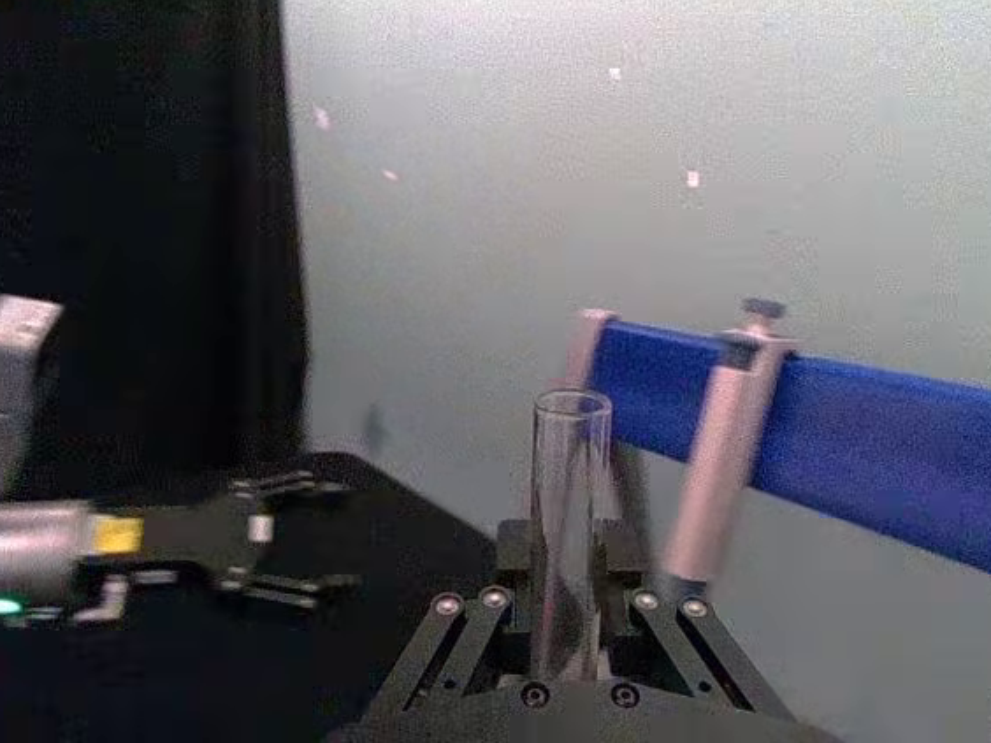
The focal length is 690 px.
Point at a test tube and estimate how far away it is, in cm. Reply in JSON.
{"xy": [570, 627], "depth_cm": 14.3}
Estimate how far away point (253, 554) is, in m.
0.403
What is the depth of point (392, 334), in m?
0.836
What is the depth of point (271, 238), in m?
0.978
